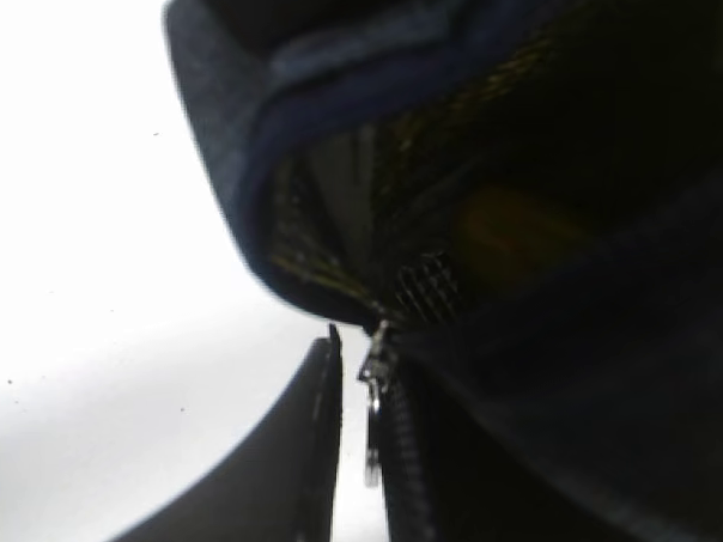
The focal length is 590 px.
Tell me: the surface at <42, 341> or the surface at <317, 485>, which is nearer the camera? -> The surface at <317, 485>.
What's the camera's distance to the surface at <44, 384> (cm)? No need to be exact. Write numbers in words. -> Twenty centimetres.
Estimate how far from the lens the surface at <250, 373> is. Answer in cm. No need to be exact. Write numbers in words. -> Twenty centimetres.
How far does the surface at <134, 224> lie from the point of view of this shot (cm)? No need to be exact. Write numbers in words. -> Twenty-two centimetres.
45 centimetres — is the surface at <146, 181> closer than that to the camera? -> Yes.
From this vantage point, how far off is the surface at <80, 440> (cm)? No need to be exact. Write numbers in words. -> Twenty centimetres.
